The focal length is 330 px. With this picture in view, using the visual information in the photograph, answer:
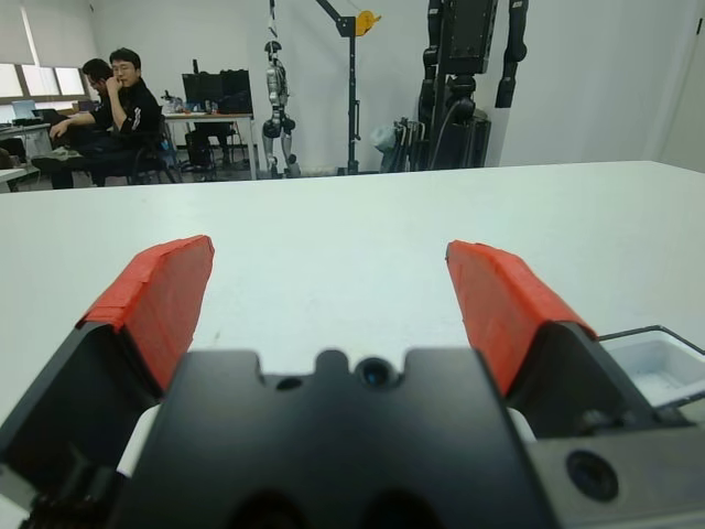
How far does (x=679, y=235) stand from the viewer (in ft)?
1.314

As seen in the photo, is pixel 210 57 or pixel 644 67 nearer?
pixel 644 67

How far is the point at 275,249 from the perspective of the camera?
37.5 cm

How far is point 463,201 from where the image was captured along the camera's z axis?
54.3cm

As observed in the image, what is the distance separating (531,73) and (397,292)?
2939 mm

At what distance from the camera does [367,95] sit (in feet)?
9.364

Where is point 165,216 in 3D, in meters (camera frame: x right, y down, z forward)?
(-0.246, -0.090, 0.492)

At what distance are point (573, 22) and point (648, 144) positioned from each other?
3.725 ft

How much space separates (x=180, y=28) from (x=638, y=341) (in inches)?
169.90

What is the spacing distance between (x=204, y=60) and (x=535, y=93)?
3.080m

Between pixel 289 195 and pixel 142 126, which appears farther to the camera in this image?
pixel 142 126

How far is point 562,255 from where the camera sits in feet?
1.167

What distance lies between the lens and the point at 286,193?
617mm

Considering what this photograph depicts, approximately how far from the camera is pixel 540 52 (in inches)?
91.73

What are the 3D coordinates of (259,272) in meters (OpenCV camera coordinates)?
(-0.071, -0.004, 0.324)

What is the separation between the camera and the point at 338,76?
2763 millimetres

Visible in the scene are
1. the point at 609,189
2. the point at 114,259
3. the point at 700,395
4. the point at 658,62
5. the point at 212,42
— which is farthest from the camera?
the point at 212,42

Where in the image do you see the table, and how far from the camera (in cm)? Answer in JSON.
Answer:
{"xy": [320, 254], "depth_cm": 36.4}
